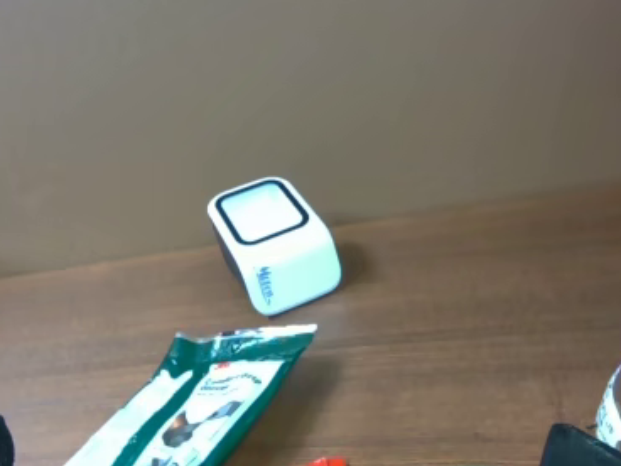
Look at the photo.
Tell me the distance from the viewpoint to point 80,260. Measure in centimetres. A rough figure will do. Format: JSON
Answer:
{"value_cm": 70}
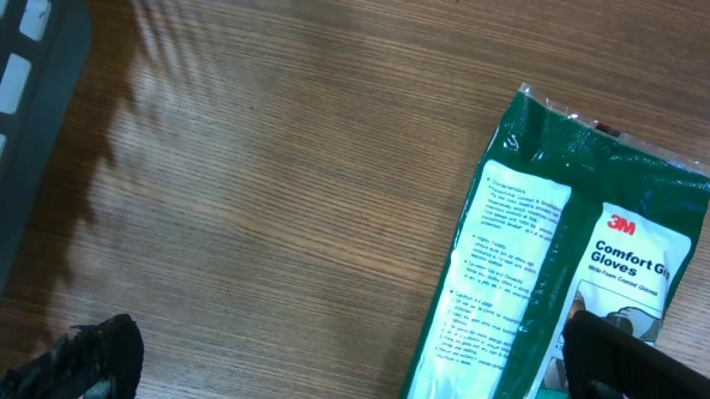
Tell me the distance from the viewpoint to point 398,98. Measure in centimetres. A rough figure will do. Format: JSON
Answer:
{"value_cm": 23}
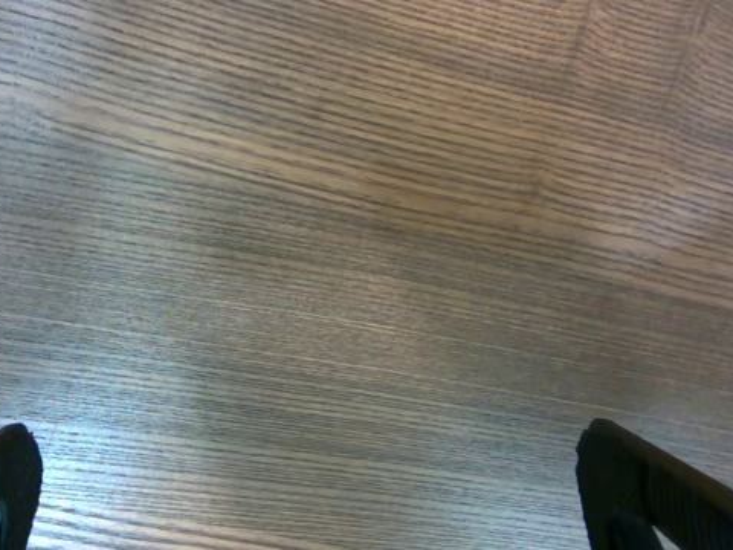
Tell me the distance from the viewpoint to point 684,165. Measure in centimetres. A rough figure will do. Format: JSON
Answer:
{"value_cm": 18}
